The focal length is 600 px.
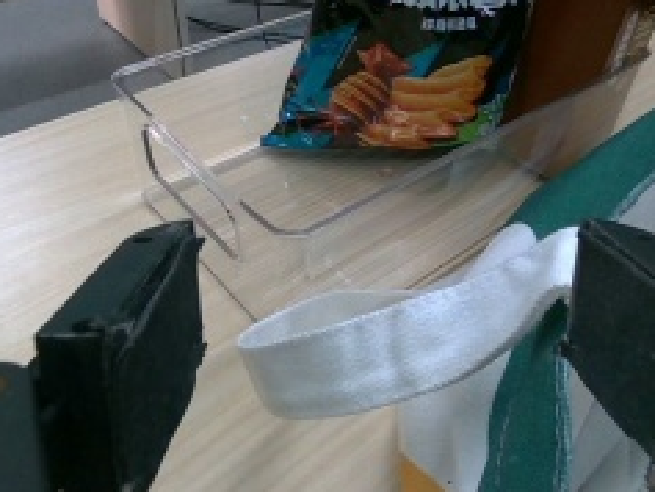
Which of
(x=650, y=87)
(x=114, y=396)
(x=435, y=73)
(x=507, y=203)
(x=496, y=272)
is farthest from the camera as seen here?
(x=650, y=87)

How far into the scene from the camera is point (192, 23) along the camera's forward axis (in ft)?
6.385

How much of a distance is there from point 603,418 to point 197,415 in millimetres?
159

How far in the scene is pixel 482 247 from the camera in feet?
1.058

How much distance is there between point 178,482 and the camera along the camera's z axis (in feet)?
0.749

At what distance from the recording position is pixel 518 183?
34.9cm

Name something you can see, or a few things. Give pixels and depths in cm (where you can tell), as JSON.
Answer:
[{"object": "tray", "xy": [211, 147]}, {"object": "white strap", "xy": [377, 346], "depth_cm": 15.5}]

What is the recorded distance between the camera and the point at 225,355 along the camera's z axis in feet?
0.882

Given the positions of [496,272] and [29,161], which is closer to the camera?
[496,272]

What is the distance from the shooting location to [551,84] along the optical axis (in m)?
0.330

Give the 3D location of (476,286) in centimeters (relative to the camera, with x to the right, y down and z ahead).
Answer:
(3.7, 1.0, 14.9)

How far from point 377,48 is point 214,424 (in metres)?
0.198

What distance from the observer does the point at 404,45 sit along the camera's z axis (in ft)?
0.990

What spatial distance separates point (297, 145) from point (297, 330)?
177mm

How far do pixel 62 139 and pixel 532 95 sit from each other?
29.4 cm

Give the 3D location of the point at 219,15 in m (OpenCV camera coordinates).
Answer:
(-0.365, -0.785, 2.005)

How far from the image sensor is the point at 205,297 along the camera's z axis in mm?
293

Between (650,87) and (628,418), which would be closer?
(628,418)
